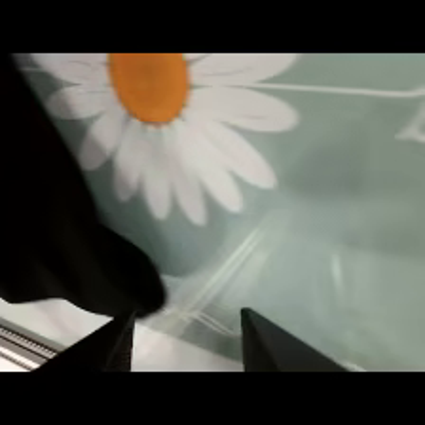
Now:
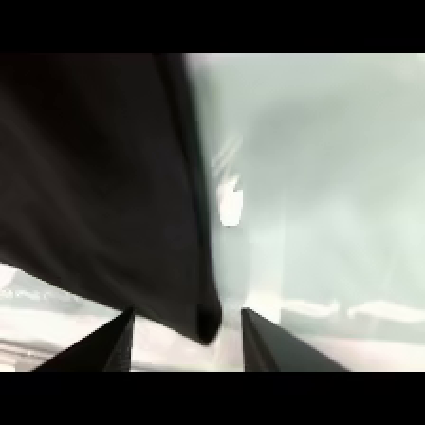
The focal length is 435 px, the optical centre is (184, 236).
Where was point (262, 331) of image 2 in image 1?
on the gripper
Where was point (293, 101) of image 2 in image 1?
out of view
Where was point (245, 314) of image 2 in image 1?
on the gripper
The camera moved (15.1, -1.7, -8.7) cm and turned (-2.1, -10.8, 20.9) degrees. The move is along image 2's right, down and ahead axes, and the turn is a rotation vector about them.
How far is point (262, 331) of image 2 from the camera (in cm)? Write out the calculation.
Same point in image 1: it moves with the camera, so can't triangulate
Estimated depth: about 16.5 cm
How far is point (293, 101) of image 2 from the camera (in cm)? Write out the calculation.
Same point in image 1: out of view, so can't triangulate
Estimated depth: about 13.9 cm
